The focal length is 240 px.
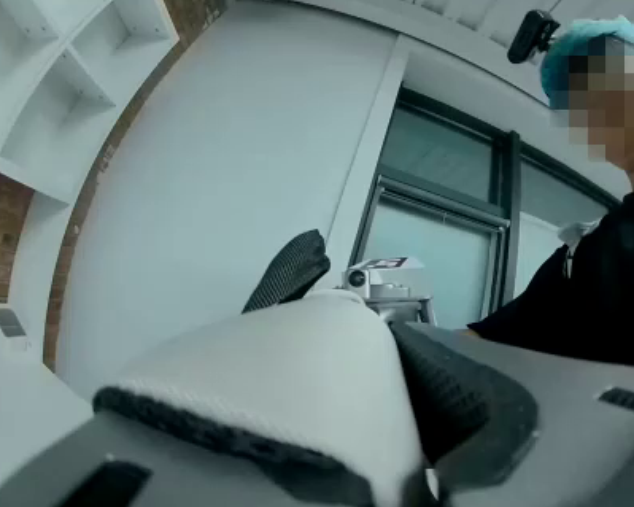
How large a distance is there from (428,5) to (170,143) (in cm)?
157.8

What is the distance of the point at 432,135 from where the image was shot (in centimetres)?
131.1

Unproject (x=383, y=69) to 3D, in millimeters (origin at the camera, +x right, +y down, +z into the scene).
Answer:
(294, -928, 956)

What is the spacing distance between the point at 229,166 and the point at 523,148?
192.1 cm

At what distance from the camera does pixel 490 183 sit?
4.243ft

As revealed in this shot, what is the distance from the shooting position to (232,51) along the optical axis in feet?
3.192

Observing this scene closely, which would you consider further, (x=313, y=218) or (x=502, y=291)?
(x=502, y=291)

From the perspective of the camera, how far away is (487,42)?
0.845 meters

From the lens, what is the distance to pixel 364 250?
116.0cm

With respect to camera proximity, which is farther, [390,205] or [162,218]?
[390,205]

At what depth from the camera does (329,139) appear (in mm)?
921

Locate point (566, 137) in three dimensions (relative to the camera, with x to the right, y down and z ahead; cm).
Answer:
(174.0, -77.4, 97.6)

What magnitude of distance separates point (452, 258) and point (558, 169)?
1.352m

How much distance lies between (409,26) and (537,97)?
92.2 cm

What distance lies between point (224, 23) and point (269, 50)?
1.333 ft

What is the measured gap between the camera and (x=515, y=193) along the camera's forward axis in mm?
1140

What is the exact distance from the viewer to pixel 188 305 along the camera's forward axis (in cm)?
87.3

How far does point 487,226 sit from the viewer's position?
1181 mm

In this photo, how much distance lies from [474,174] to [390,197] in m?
0.700

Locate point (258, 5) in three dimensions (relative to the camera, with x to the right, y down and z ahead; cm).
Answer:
(-46.6, -143.1, 101.6)
